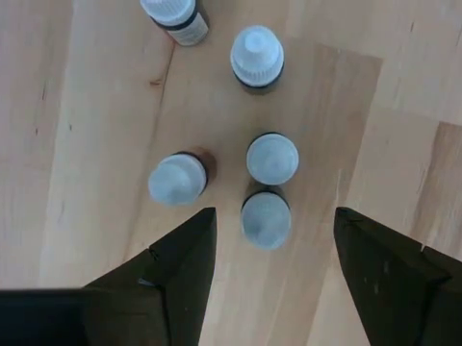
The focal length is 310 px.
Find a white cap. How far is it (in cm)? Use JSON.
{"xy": [257, 52], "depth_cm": 9.2}
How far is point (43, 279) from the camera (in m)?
0.151
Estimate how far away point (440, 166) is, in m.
0.137
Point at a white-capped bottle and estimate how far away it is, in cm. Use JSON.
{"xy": [187, 25], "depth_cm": 11.2}
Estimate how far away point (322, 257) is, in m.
0.145
